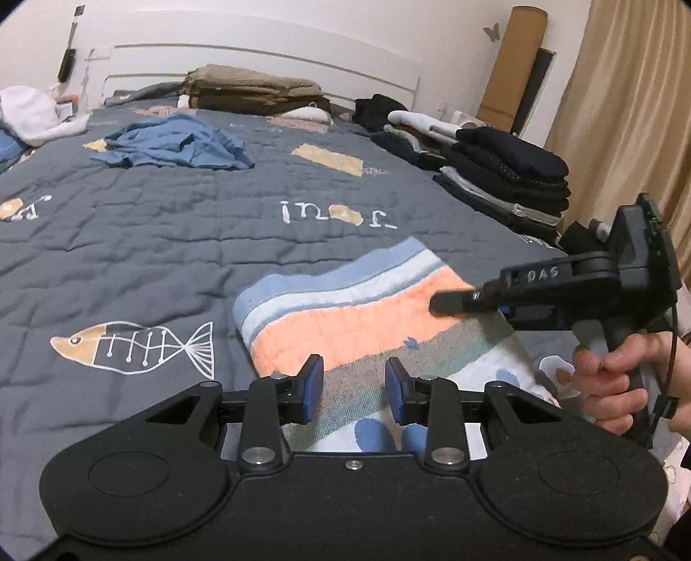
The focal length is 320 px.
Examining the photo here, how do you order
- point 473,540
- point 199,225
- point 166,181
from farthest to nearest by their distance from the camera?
point 166,181
point 199,225
point 473,540

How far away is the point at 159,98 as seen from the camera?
105.1 centimetres

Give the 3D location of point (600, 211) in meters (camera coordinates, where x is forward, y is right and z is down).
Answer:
(1.158, 1.143, -0.346)

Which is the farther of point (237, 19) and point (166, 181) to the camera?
point (237, 19)

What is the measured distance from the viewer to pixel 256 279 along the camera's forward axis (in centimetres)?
29.9

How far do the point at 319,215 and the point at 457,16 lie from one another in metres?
1.931

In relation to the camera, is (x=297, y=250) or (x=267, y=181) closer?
(x=297, y=250)

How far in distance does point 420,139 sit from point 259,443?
1.171m

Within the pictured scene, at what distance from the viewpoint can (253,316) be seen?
8.18 inches

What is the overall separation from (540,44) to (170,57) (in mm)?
2053

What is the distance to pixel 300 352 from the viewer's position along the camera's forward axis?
189 millimetres

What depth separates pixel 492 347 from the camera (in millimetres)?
225

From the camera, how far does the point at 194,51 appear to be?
3.579 ft

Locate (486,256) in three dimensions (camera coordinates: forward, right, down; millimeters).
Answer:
(525, 226, -51)

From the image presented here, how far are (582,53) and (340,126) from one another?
1.427 metres

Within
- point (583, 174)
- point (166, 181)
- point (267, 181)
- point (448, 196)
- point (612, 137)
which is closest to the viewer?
point (166, 181)

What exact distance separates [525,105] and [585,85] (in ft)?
1.532

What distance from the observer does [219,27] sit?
1.066 m

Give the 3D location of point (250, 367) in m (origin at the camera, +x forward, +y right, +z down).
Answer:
(0.219, -0.075, 0.058)

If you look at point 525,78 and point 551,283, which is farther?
point 525,78

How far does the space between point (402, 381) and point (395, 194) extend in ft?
2.015

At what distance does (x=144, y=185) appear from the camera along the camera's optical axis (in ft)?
1.288

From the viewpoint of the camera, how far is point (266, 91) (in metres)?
1.112
